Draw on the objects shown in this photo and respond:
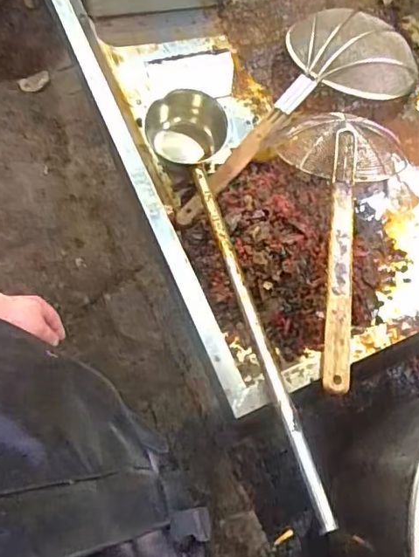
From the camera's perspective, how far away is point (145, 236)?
1.596 m

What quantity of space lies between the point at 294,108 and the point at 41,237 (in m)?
0.980

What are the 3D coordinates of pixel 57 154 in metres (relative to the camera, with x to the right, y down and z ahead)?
(-0.505, -0.419, 1.766)

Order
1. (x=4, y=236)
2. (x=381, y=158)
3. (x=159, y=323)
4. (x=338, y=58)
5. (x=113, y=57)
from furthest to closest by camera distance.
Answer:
(x=4, y=236), (x=159, y=323), (x=113, y=57), (x=338, y=58), (x=381, y=158)

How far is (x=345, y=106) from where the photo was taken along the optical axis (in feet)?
3.512

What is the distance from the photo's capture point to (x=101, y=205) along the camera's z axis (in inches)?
67.41

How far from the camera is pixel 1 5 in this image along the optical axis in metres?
2.024

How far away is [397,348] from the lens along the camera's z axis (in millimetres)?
1136

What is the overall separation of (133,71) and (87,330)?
0.775m

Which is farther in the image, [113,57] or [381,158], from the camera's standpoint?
[113,57]

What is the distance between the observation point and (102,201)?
171.6cm

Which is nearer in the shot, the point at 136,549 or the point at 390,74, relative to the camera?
the point at 136,549

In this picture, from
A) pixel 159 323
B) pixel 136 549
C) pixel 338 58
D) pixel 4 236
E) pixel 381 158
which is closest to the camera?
pixel 136 549

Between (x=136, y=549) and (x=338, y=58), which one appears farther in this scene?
(x=338, y=58)

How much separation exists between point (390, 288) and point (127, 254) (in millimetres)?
879

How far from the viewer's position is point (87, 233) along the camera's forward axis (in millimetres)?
1679

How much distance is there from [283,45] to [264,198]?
0.424m

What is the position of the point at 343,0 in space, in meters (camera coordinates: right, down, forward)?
(0.310, -0.648, 1.183)

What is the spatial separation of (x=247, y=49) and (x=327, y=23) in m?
0.177

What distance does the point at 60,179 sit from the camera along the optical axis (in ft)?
5.733

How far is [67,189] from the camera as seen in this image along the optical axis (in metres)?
1.738

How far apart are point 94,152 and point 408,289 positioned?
1172 millimetres

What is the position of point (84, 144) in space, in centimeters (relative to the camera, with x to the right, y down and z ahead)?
(-41.4, -45.0, 175.6)
